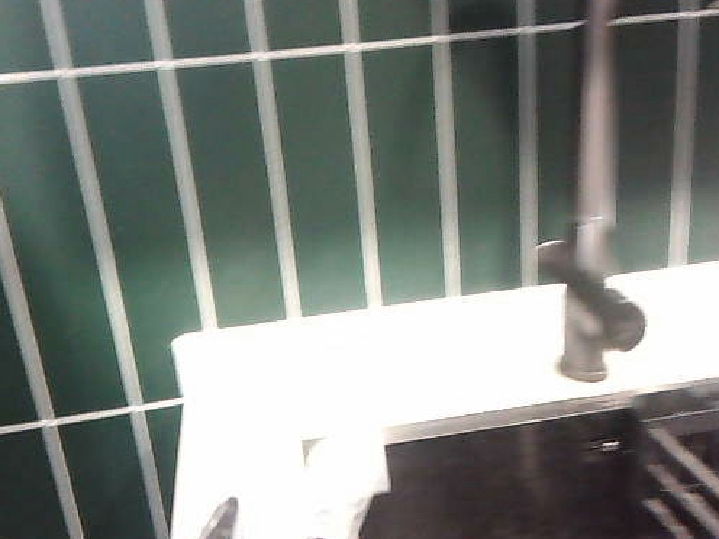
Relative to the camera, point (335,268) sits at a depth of 0.60 m.
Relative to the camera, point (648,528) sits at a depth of 0.53 m.
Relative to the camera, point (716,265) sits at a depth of 0.67 m.
